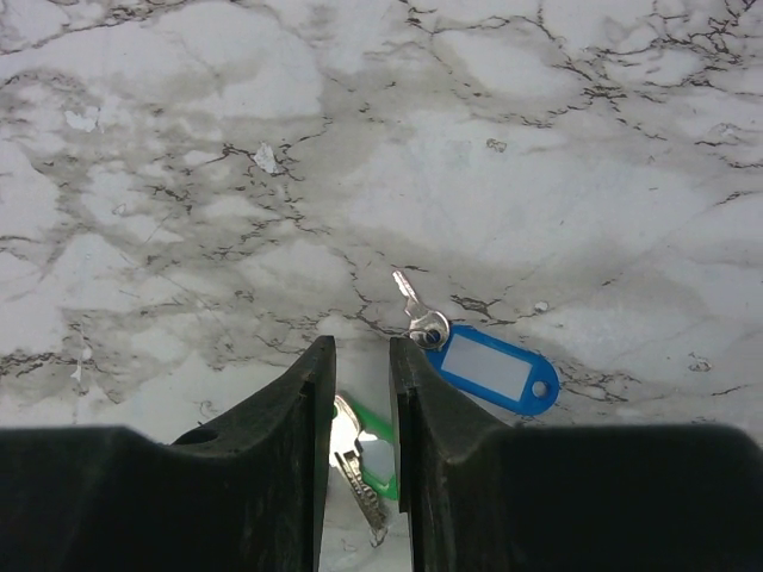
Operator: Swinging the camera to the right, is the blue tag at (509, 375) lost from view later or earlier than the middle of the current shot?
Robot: Later
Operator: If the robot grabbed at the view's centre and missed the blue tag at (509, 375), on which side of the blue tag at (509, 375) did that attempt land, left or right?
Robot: Left
